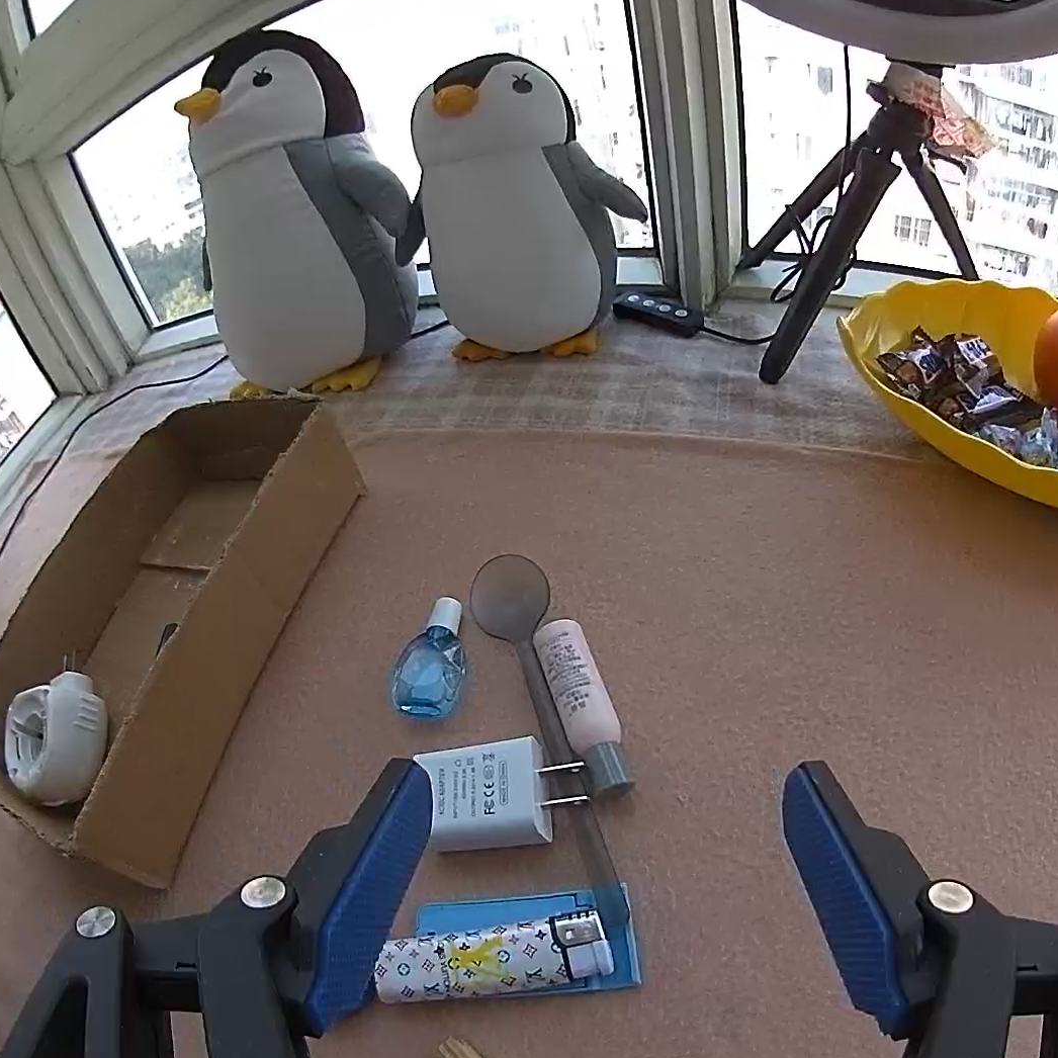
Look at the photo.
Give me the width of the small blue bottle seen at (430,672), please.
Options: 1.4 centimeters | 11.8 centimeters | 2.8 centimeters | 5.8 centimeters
2.8 centimeters

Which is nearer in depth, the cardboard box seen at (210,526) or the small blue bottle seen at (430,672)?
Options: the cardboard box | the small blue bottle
the small blue bottle

